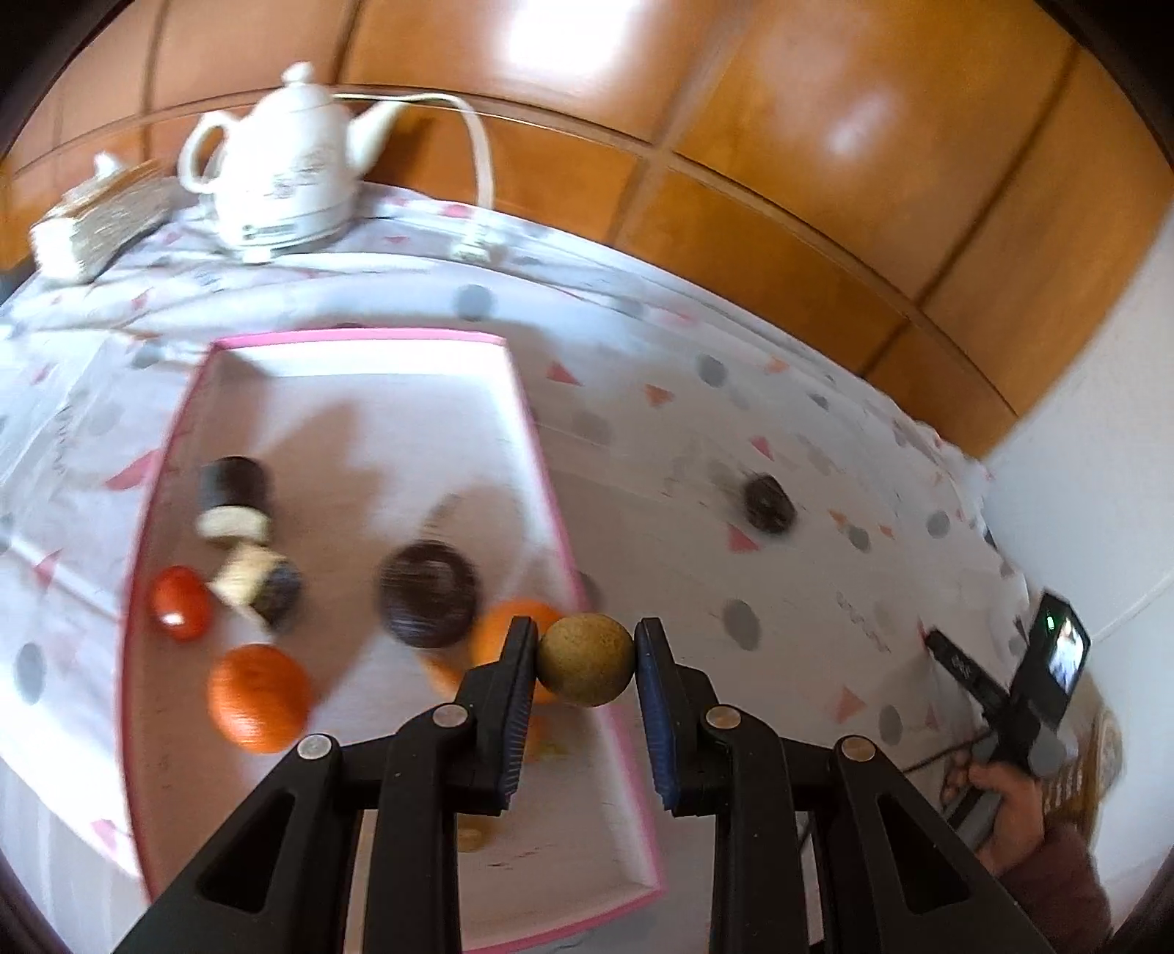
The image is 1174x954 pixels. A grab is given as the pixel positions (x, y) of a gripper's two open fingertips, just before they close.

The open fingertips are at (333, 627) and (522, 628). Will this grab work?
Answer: Yes

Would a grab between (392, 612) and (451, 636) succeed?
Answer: No

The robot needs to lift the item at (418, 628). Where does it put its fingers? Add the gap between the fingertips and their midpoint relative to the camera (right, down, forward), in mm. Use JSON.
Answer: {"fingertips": [[354, 591], [502, 619]], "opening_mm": 64, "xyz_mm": [-64, 39, 175]}

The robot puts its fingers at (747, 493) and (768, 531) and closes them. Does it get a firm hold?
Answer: No

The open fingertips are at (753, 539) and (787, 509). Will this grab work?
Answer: Yes

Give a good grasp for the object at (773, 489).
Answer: [[724, 509], [801, 523]]

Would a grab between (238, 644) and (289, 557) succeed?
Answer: Yes

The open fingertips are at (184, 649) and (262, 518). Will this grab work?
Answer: No

